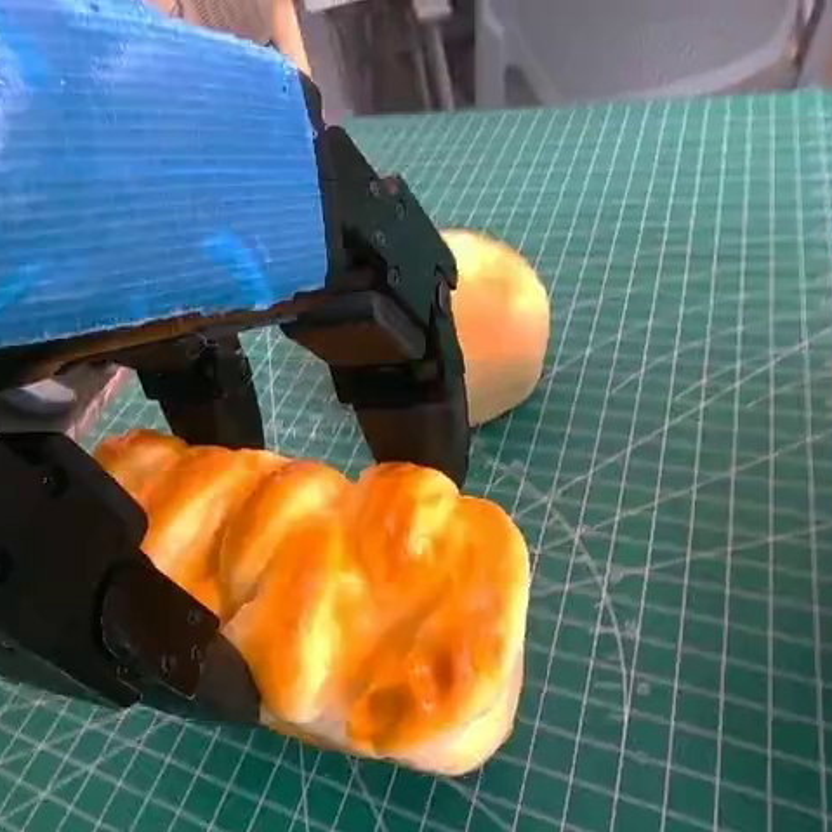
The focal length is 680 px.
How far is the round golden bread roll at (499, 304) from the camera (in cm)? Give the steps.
True size ≈ 5.7 cm
Edge pixels: (490, 239), (515, 405)
Apparent size = √((515 − 490)² + (405 − 239)²) = 168 px
Depth = focal length × true size / apparent size = 680 × 5.7 / 168 = 23.1 cm
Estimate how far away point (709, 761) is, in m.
0.15
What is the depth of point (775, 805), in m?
0.14
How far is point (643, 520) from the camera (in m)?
0.20
